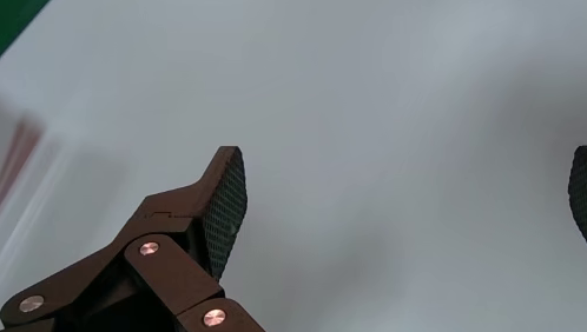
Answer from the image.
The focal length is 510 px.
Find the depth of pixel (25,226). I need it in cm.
Roughly 41.0 centimeters
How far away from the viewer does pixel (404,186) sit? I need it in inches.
Roughly 16.4 inches
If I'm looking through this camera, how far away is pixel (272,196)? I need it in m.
Roughly 0.416 meters
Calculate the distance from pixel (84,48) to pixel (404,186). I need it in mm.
Roughly 287 millimeters
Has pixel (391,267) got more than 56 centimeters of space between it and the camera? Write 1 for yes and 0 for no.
0
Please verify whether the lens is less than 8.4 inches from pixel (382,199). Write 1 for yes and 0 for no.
0
